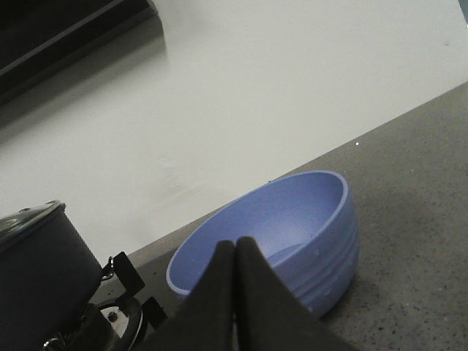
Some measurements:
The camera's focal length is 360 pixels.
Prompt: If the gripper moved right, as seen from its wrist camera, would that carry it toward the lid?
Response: No.

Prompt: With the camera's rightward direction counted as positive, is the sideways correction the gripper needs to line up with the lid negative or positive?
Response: Negative.

